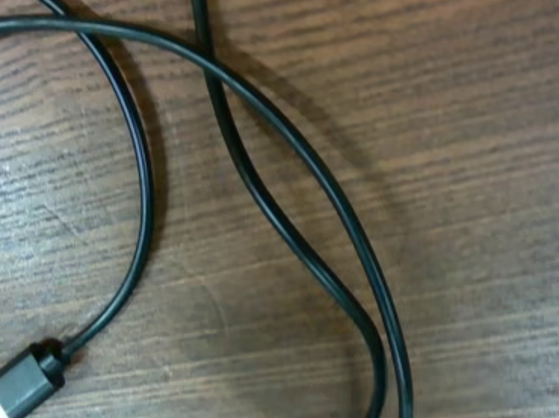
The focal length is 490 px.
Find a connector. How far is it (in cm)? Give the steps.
Pixel: (26, 381)
Endpoints: (1, 370), (32, 408)
Size in the image = √((32 - 1)² + (408 - 370)²) = 49 px
True size ≈ 1.4 cm
Distance from the camera = focal length · true size / size in the image = 490 · 1.4 / 49 = 14.0 cm
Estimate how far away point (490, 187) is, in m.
0.116
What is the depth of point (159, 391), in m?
0.139
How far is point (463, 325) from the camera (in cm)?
12.5
